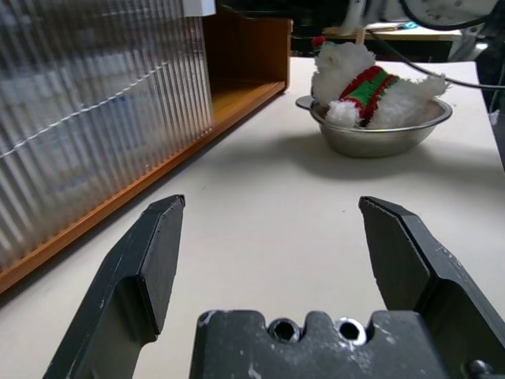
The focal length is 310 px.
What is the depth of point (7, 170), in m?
0.180
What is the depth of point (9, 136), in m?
0.177
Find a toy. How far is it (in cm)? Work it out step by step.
Pixel: (364, 96)
Edge pixels: (312, 78), (430, 99)
Span in the image = √((430 − 312)² + (99 − 78)²) = 120 px
True span ≈ 12.2 cm
Depth = focal length × true span ÷ span in the image = 310 × 12.2 ÷ 120 = 31.5 cm
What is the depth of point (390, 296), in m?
0.086
